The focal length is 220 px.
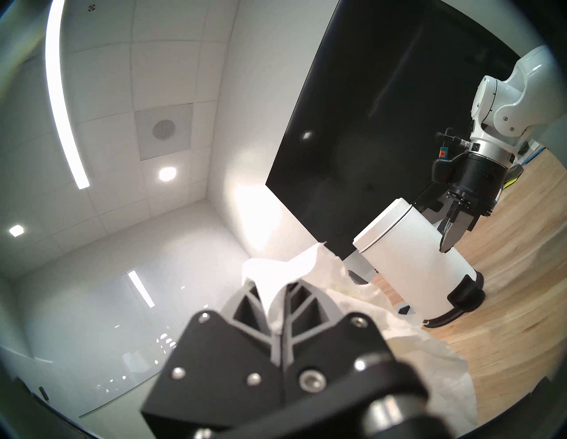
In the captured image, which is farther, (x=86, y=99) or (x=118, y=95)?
(x=118, y=95)

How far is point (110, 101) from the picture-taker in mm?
1513

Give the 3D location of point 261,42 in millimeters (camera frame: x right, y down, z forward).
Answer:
(-166, -1410, 1565)

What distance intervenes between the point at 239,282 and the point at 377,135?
2393 millimetres

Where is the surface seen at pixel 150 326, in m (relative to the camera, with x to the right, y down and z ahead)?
(-1.456, 1.200, 2.164)

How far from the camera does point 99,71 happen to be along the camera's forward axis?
1265 mm

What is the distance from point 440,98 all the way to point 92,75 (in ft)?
7.319

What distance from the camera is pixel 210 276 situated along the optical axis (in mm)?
2738

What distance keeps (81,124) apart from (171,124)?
0.855m

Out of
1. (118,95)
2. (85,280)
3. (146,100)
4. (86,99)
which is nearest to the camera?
(86,99)

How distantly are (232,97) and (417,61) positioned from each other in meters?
1.745

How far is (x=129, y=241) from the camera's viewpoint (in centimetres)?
263.7

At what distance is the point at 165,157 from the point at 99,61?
1.245 metres

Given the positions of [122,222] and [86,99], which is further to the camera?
[122,222]

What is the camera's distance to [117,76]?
1.408 meters

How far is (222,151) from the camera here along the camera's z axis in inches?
100.91

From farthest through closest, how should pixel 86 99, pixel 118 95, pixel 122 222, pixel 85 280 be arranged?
pixel 122 222, pixel 85 280, pixel 118 95, pixel 86 99

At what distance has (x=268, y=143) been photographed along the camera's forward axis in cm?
193.9

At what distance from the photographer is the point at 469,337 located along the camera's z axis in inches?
11.87

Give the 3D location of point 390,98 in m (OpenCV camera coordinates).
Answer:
(0.528, -0.584, 0.977)

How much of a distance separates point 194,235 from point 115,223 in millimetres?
1021

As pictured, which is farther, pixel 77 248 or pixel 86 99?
pixel 77 248

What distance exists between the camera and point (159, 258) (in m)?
2.651
